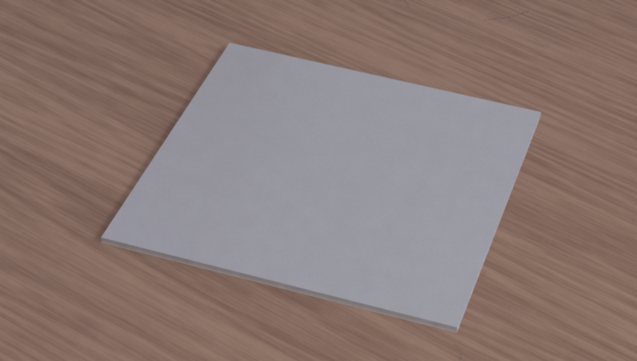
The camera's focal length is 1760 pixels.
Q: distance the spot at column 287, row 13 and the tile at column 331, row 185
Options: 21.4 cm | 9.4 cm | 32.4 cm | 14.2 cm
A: 9.4 cm
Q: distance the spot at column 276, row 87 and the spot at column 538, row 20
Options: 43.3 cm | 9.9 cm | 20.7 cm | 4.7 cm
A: 9.9 cm
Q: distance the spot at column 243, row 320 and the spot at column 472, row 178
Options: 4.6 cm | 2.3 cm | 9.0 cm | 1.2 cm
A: 9.0 cm
